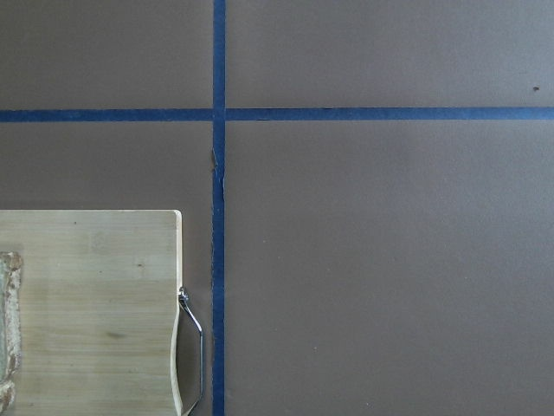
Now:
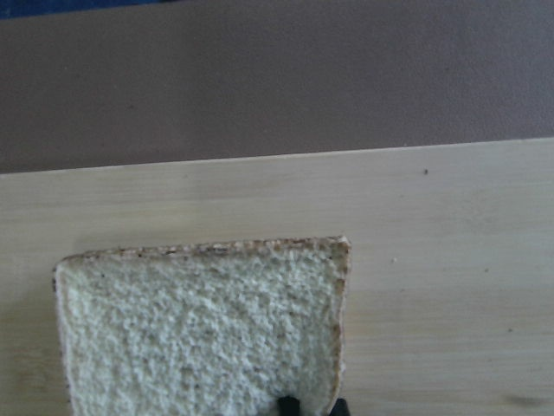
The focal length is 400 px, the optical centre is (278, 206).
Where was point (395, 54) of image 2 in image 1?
[76, 159]
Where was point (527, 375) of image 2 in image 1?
[117, 323]
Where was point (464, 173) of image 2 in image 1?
[93, 224]
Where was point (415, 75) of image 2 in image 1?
[86, 171]
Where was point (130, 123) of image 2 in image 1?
out of view
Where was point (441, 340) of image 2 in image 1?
[77, 304]
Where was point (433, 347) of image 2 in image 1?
[73, 307]
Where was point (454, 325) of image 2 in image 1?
[84, 297]
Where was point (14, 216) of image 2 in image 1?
out of view
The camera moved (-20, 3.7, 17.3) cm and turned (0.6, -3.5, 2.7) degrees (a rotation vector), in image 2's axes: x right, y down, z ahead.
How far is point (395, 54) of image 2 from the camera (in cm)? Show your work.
Same point in image 1: (76, 159)
Lens distortion: small
Without the rotation = (76, 159) rotated by (-0.6, 3.5, -2.7) degrees = (104, 173)
Parallax in x = 104 - 395 = -291 px
Pixels from centre = 104 - 278 = -174 px
Depth = (focal length * move right - pixels from centre * move ahead) / parallax = (400 * (-20) - (-174) * 17.3) / (-291) = (-8000 - (-3010.2)) / (-291) = -4989.8 / (-291) = 17.1 cm
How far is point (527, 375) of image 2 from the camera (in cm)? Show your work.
Same point in image 1: (117, 323)
Lens distortion: small
Without the rotation = (117, 323) rotated by (-0.6, 3.5, -2.7) degrees = (150, 332)
Parallax in x = 150 - 527 = -377 px
Pixels from centre = 150 - 278 = -128 px
Depth = (focal length * move right - pixels from centre * move ahead) / parallax = (400 * (-20) - (-128) * 17.3) / (-377) = (-8000 - (-2214.4)) / (-377) = -5785.6 / (-377) = 15.3 cm
